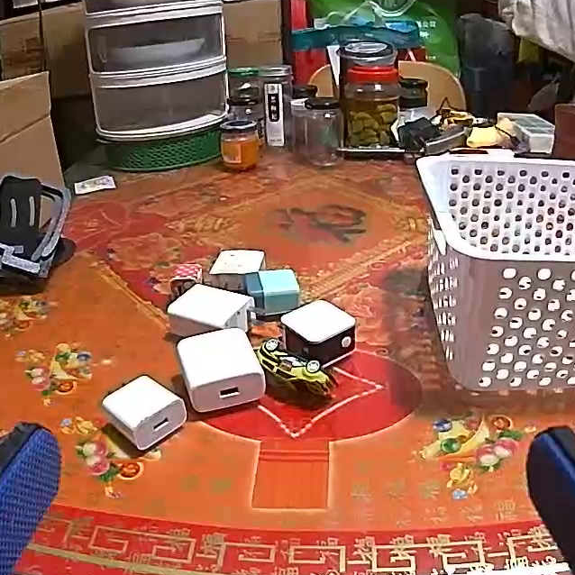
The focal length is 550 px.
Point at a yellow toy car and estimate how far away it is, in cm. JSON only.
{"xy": [307, 380], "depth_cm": 38.2}
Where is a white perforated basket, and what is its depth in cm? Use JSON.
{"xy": [568, 274], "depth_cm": 31.1}
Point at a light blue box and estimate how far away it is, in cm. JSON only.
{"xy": [272, 290], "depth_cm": 48.4}
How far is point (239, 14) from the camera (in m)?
1.204
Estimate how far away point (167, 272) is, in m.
0.585
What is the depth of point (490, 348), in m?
0.355
